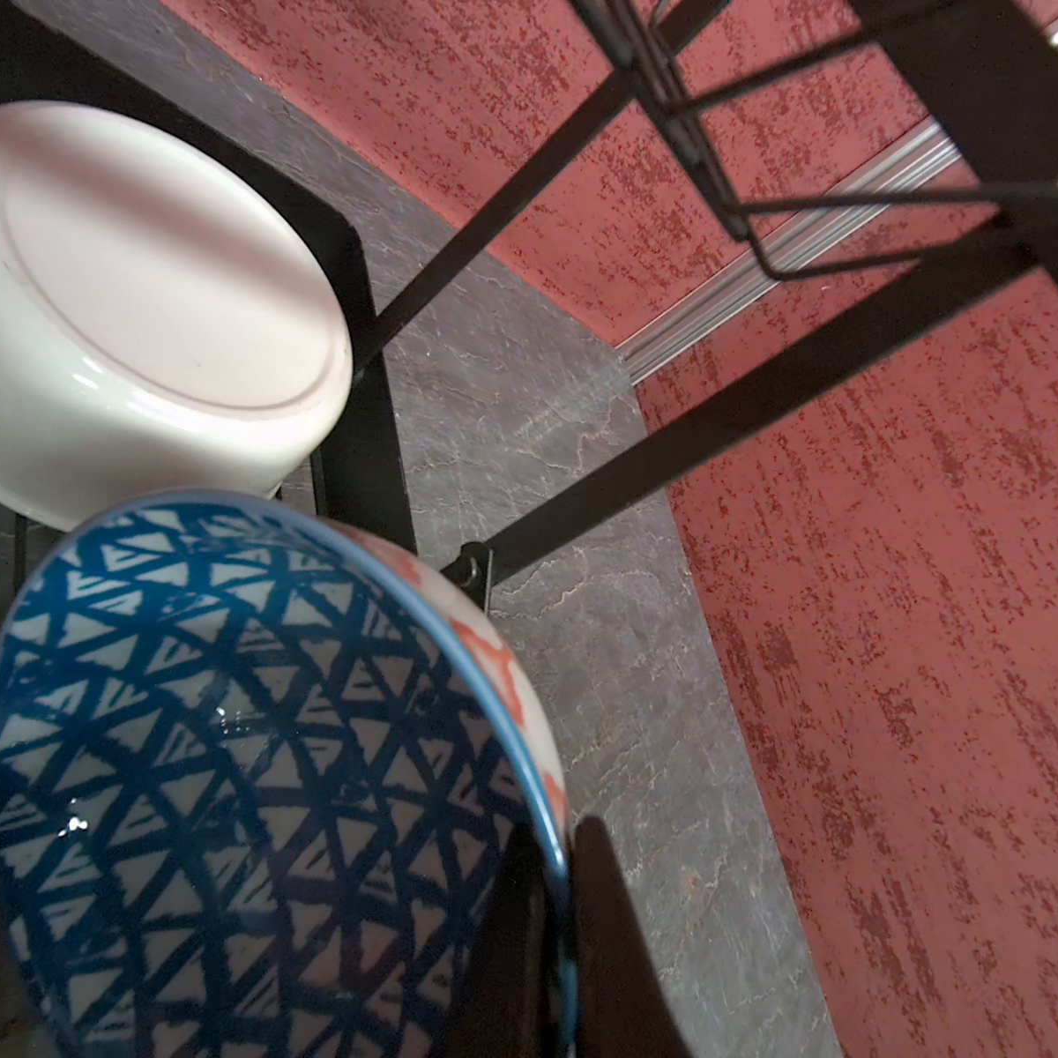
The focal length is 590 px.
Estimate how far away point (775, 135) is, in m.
0.498
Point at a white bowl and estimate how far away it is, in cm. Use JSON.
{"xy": [108, 324], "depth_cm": 13.5}
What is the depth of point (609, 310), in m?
0.631
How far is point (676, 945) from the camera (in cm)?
32.1
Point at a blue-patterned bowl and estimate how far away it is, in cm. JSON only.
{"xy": [267, 769], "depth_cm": 14.1}
